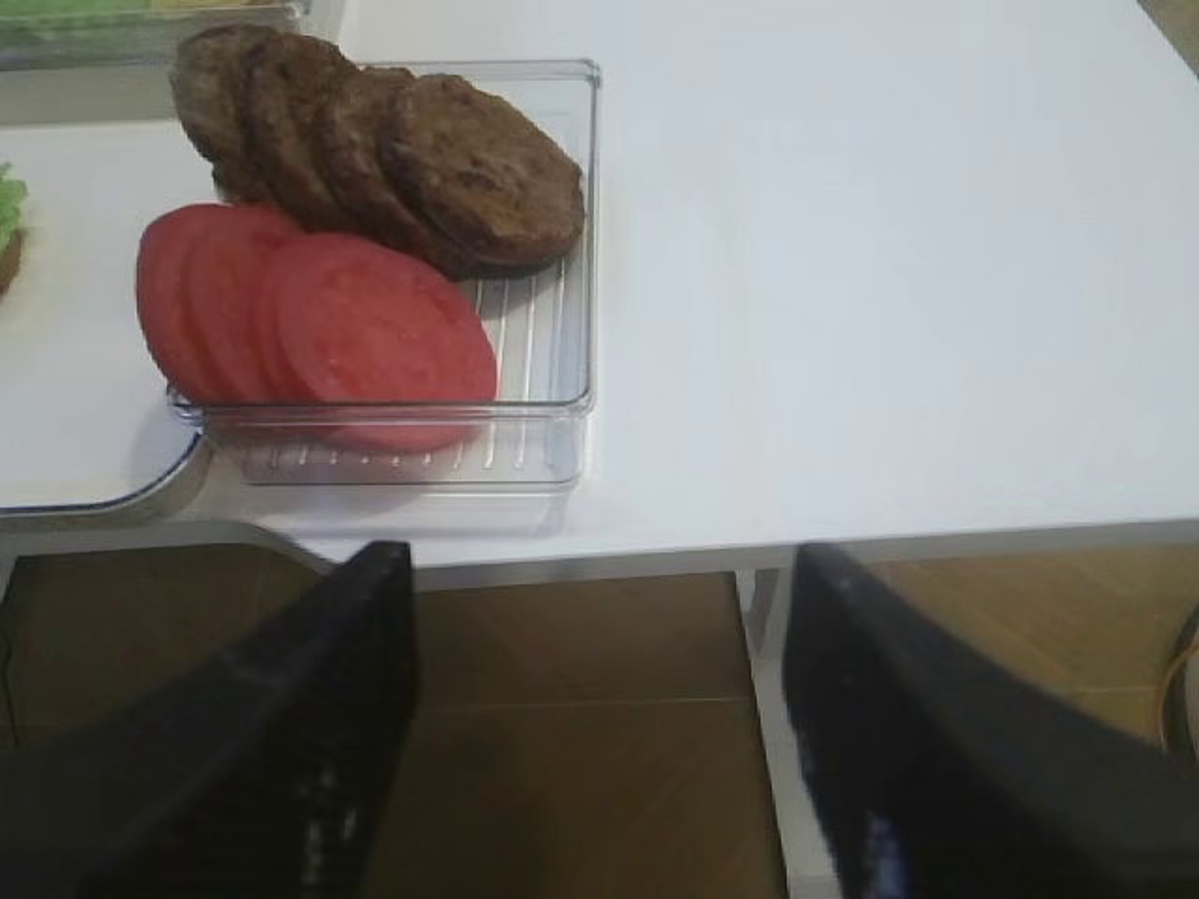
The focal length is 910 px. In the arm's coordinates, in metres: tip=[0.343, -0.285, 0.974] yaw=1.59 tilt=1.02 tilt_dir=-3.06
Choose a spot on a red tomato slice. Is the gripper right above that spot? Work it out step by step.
Red tomato slice: pixel (169, 242)
Spot straight below the gripper: (649, 861)
Gap right in the picture ≈ -0.144 m
Gap up in the picture ≈ 0.165 m
Picture right, in the arm's axes = (cos(yaw), sin(yaw)) = (cos(1.59), sin(1.59)) = (-0.019, 1.000)
Picture up, in the arm's axes = (-sin(yaw), cos(yaw)) = (-1.000, -0.019)
Move = gap right · picture right + gap up · picture up = -0.144 · (-0.019, 1.000) + 0.165 · (-1.000, -0.019) = (-0.162, -0.147) m
New position = tip + move = (0.343, -0.285) + (-0.162, -0.147) = (0.181, -0.432) m
Distance to move = √((-0.162)² + (-0.147)²) = 0.219 m
Lined up (within 0.02 m)? 0.219 ≥ 0.02, so no
